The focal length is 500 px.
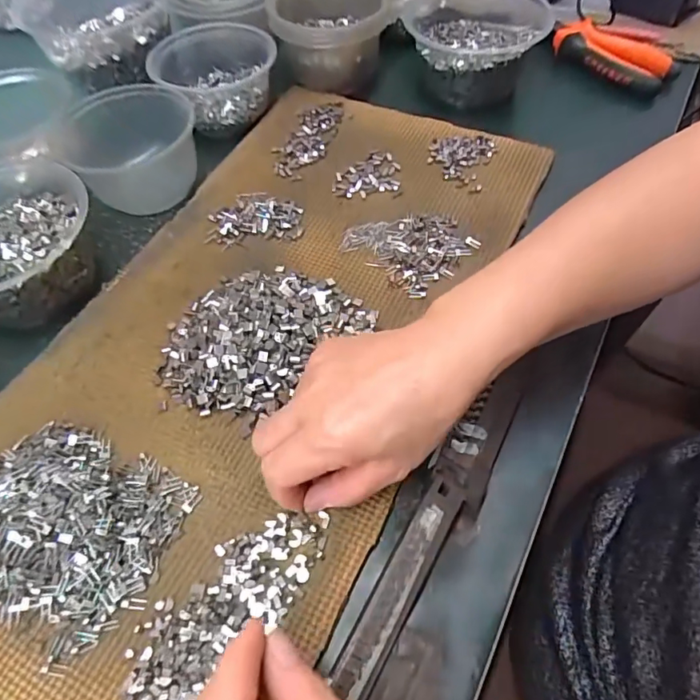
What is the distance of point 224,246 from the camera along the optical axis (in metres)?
0.400

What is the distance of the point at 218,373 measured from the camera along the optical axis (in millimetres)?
319

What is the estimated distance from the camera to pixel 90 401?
328mm

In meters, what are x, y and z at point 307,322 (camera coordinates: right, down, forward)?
(-0.029, -0.018, 0.336)

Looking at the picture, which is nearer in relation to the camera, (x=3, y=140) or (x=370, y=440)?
(x=370, y=440)

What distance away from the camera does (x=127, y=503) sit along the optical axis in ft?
0.915

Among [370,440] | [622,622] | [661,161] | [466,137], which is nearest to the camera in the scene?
[370,440]

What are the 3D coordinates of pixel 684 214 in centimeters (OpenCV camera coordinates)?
(17.3, -6.9, 25.9)

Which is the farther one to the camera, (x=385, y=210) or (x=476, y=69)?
(x=476, y=69)

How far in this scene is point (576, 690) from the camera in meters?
0.281

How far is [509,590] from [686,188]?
0.232 metres

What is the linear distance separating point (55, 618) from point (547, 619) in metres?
0.295

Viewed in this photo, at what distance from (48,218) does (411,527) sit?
0.334m

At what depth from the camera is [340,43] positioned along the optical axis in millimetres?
460

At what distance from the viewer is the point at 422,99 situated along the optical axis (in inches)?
20.08

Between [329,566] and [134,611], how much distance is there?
0.103 metres

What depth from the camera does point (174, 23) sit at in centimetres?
52.3

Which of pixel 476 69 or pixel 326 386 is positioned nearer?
pixel 326 386

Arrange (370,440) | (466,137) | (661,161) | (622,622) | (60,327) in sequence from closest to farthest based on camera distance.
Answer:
(370,440) → (622,622) → (661,161) → (60,327) → (466,137)

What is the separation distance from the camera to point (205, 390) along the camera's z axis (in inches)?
12.44

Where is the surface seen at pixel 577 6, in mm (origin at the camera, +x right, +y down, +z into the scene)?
(249, -376, 562)

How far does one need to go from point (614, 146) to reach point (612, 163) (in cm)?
2.3

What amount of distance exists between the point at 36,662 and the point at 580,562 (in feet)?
1.031
